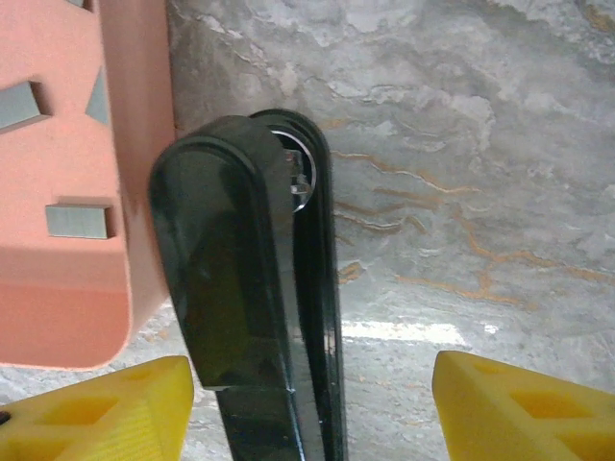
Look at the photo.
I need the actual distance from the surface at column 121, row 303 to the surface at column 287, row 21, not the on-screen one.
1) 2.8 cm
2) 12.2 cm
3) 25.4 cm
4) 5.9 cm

2

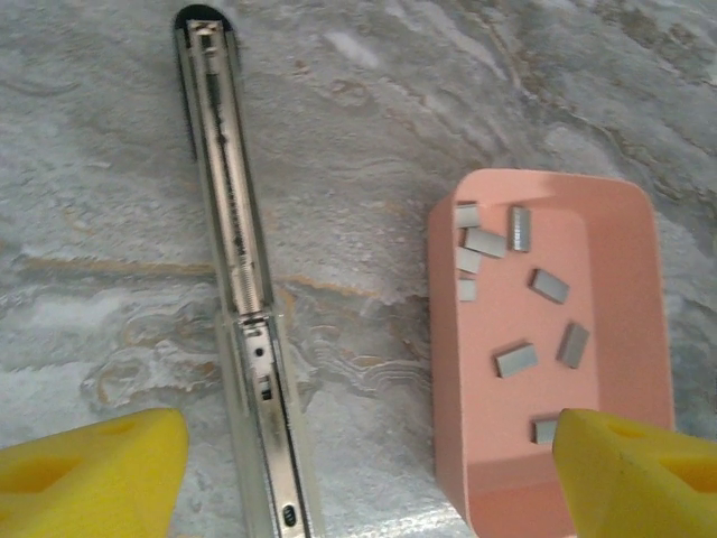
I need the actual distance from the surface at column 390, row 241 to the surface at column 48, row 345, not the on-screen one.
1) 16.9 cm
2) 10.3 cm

1

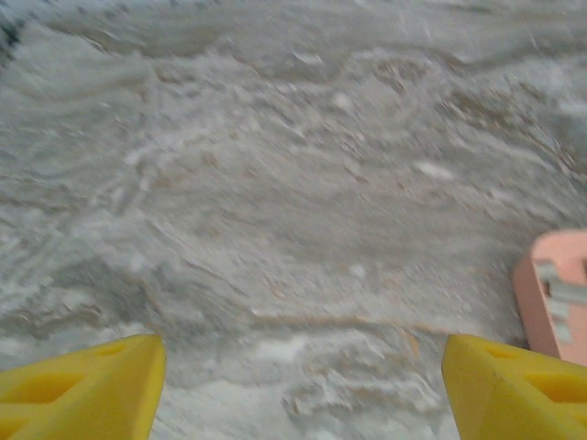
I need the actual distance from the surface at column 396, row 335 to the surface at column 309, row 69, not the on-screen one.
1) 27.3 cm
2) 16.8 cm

1

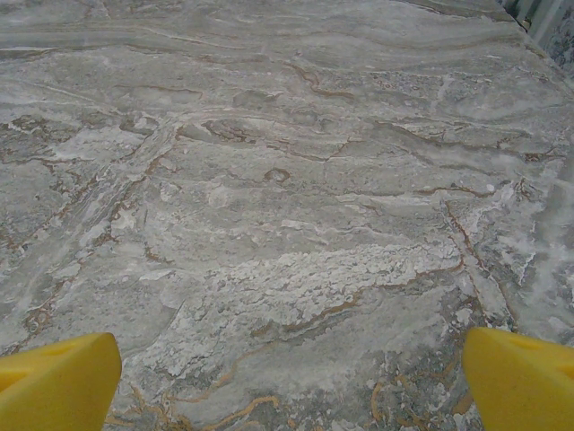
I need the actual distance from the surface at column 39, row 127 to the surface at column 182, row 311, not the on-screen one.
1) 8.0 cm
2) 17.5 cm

2

